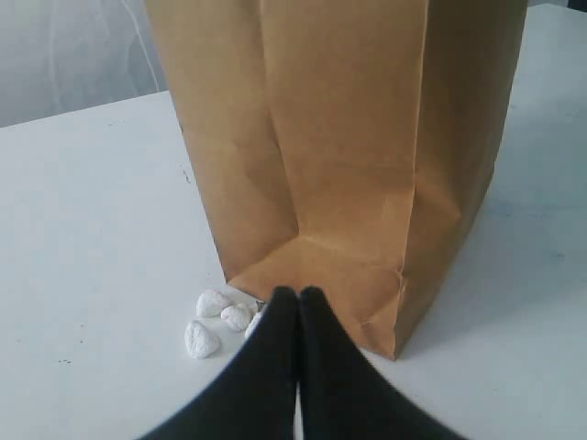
1. Please report how much more distance separates the camera from point (532, 124) than from point (427, 396). A rough figure will do.
25 centimetres
2. Please report how much more distance separates the camera from point (271, 159) than from point (290, 366). A rough figure will do.
14 centimetres
3. Please report how much more distance separates the camera from point (186, 241) than from point (503, 360). A rough figure will do.
12 centimetres
4. Report the point-to-point distance between point (186, 241) and point (427, 396). A rough figure will do.
23 centimetres
5. Checking: how far is point (363, 287) from my camera right now? A rough figure will do.
24 centimetres
6. Estimate the distance that separates point (290, 366) and point (503, 360). A rough figure will do.
24 centimetres
